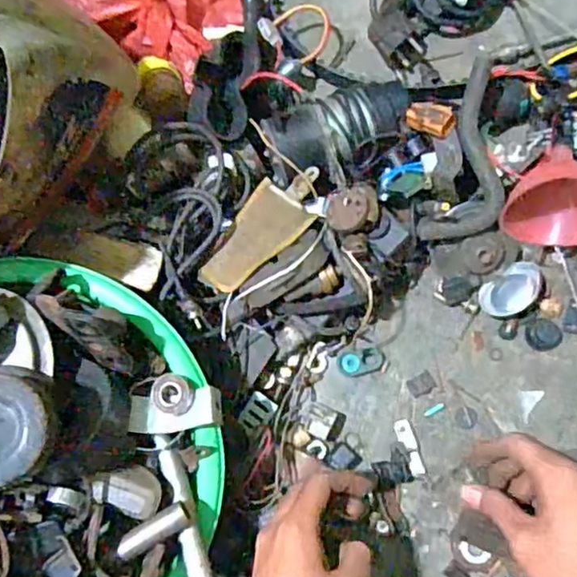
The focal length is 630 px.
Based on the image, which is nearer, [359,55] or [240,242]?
[240,242]

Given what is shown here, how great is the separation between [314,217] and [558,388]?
24.0 centimetres

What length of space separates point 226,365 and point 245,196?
136mm

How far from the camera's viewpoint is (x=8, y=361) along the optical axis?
37.0 cm

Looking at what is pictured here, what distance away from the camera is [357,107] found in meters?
0.491

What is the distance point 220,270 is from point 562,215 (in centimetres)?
26.0

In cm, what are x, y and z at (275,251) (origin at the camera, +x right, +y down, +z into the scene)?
(-1.0, -2.8, 47.8)

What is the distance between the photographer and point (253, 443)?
49.3 centimetres

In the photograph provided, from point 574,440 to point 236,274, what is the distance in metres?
0.300

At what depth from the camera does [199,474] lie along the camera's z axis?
424 mm

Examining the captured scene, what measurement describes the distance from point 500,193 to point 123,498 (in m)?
0.342

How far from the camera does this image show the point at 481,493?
0.449 meters

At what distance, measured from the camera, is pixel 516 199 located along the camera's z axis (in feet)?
1.552

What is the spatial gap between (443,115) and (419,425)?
244 mm

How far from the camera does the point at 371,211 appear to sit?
469mm

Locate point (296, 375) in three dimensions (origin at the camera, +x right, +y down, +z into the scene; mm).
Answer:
(6, 72, 516)

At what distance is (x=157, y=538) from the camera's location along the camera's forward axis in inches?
15.12

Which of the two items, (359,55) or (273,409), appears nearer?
(273,409)

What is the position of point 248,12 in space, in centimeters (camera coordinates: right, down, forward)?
(-3.4, -23.0, 53.1)

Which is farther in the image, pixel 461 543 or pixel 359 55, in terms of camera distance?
pixel 359 55

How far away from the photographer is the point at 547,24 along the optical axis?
0.532 meters
